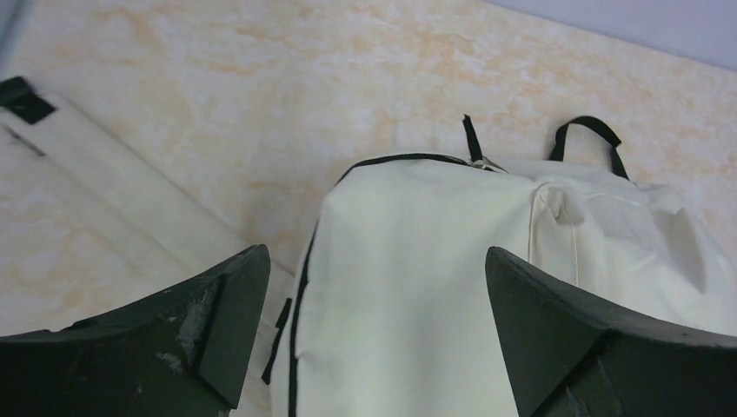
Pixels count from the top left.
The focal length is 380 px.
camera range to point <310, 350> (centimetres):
22.9
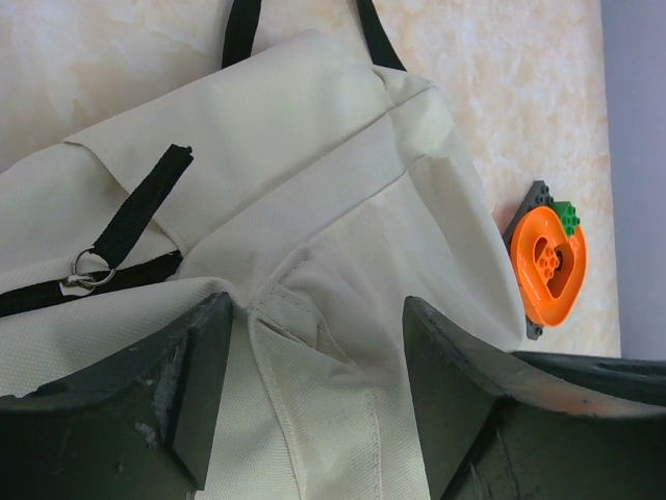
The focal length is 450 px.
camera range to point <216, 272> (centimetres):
15.8
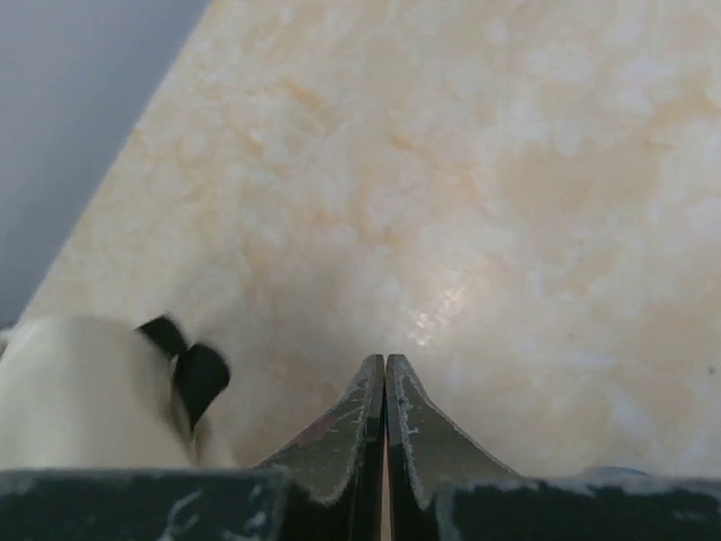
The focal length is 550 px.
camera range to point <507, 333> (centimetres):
28.2
